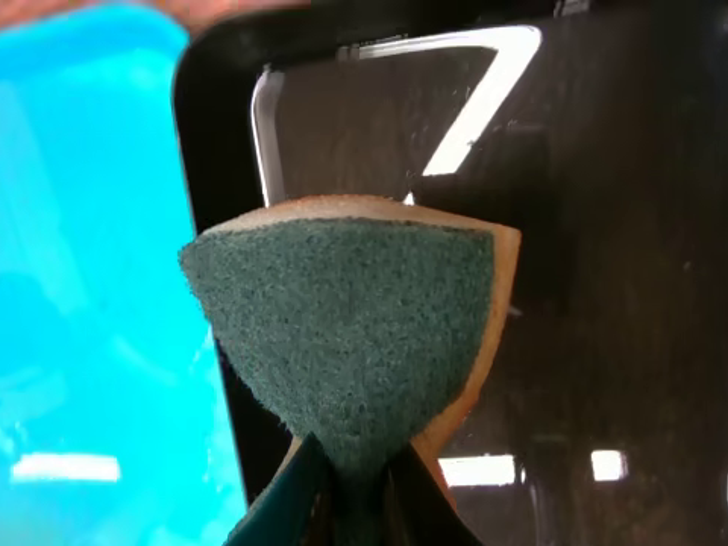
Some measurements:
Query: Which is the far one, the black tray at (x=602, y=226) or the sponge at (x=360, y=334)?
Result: The black tray
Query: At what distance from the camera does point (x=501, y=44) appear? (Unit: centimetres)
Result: 16.8 cm
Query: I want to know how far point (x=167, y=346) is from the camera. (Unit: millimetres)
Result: 236 mm
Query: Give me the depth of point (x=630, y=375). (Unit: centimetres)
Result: 18.0 cm
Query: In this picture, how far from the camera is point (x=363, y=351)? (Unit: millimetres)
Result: 75 mm
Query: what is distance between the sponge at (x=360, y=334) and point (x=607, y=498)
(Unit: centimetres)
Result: 17.0 cm
